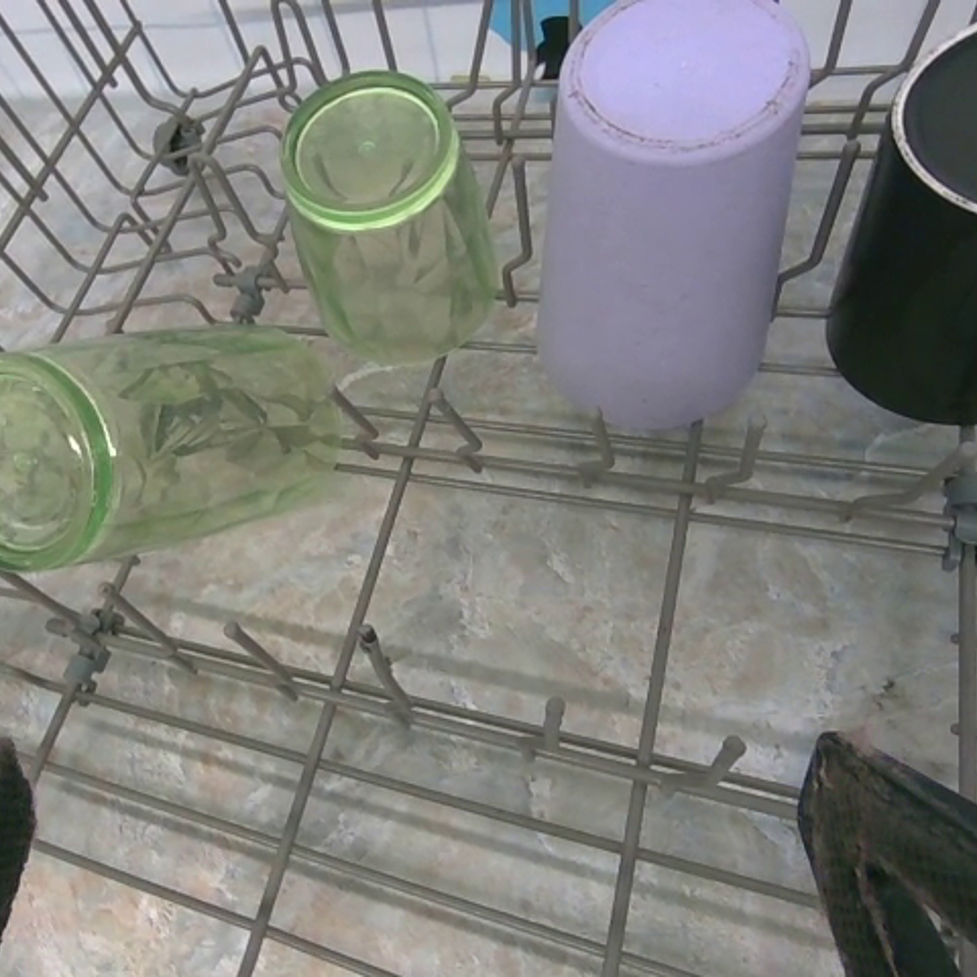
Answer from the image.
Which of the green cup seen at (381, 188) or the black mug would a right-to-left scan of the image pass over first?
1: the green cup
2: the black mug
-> 2: the black mug
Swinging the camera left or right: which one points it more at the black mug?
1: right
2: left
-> 1: right
